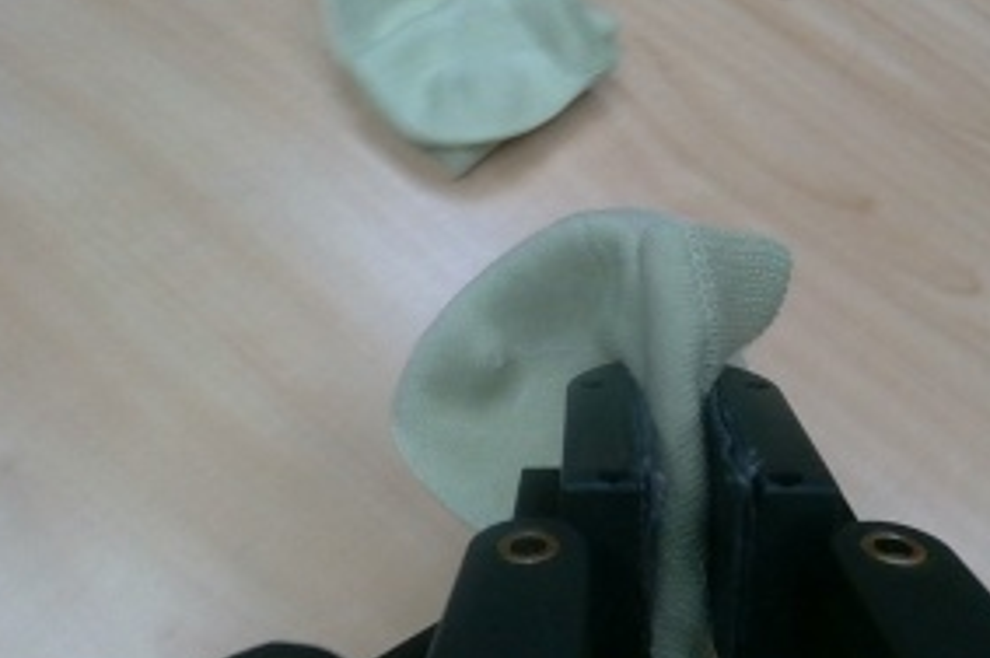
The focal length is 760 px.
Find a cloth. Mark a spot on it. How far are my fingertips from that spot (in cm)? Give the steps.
Where the fingertips would meet: pixel (650, 439), depth ≈ 11.2 cm
Cloth: pixel (470, 54), depth ≈ 23.0 cm
Ahead = object depth − fingertip depth = 23.0 − 11.2 = 11.8 cm
Right of the fingertips ≈ -4.5 cm
Down from the fingertips ≈ -11.0 cm
Total distance = √(ahead² + right² + down²) = √(11.8² + (-4.5)² + (-11.0)²) = 16.7 cm
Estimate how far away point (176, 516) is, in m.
0.181
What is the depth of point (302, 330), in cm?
20.3
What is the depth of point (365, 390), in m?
0.199
